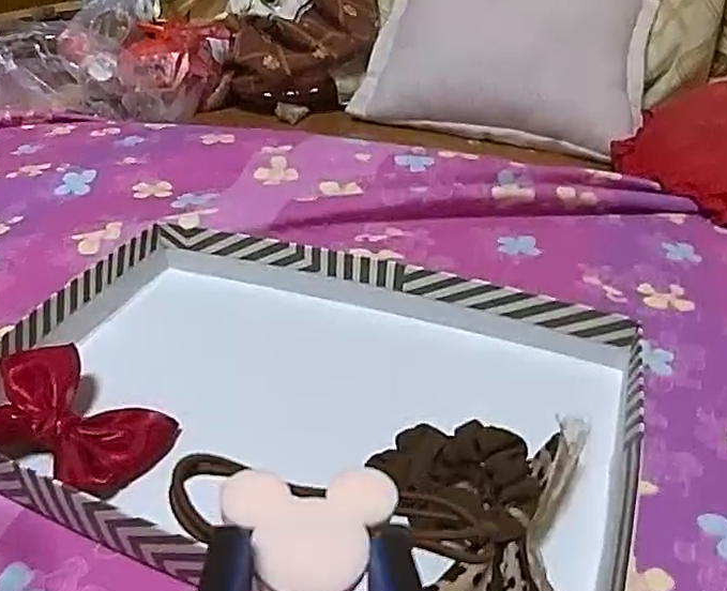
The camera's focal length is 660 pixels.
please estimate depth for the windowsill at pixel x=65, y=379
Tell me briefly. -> There isn't a windowsill in this view.
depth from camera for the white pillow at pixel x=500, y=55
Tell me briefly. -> From the viewpoint of this photo, the white pillow at pixel x=500, y=55 is 859 millimetres away.
